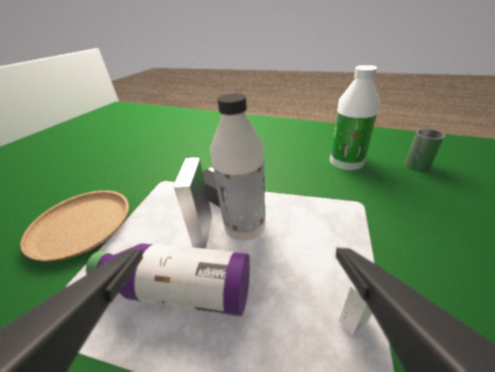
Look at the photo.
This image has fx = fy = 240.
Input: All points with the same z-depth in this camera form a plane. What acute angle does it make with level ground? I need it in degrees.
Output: 53 degrees
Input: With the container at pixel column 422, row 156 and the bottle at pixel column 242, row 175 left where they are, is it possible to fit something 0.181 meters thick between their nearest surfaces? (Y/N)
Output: Y
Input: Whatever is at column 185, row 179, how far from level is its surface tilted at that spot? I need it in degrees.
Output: 1 degree
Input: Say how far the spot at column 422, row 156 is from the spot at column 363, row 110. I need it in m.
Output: 0.139 meters
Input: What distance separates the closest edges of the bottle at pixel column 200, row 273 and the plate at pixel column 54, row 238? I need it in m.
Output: 0.049 meters
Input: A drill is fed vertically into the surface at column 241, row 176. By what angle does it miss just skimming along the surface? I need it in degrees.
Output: 0 degrees
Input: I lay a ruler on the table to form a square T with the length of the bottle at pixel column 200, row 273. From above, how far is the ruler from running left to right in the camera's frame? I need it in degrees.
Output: 77 degrees
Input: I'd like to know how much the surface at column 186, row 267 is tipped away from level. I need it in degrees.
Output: 15 degrees
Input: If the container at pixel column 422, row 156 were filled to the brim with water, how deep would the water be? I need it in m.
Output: 0.059 meters
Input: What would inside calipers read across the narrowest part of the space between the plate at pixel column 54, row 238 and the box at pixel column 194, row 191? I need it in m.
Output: 0.115 meters
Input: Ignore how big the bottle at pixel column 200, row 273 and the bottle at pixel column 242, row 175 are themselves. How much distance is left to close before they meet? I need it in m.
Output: 0.050 meters
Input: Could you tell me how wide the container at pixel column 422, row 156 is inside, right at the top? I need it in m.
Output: 0.037 meters
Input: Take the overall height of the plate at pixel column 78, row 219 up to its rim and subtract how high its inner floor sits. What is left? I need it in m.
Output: 0.010 meters
